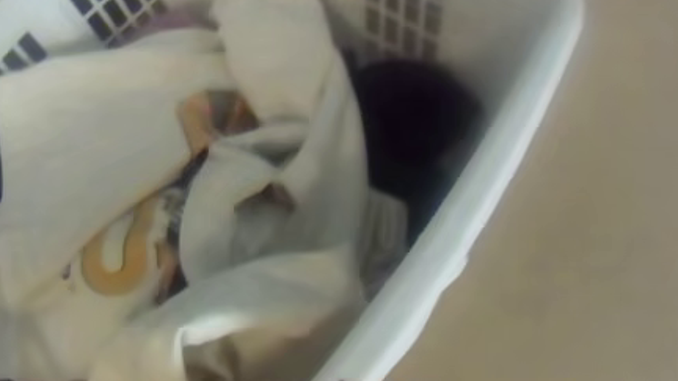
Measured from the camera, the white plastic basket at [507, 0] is 37 cm away.
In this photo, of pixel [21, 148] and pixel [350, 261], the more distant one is pixel [21, 148].
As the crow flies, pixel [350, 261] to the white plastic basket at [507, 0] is 23 cm.
